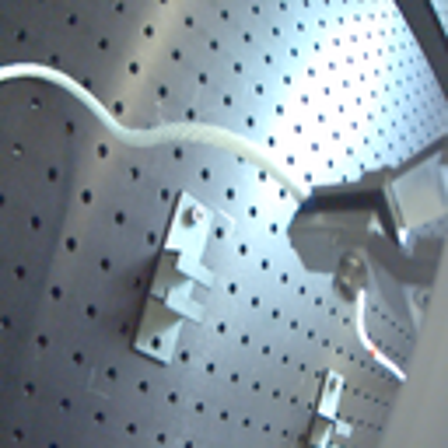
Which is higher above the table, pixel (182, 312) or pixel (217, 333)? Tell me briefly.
It's pixel (182, 312).
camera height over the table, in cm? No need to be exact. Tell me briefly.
It's 23 cm up.
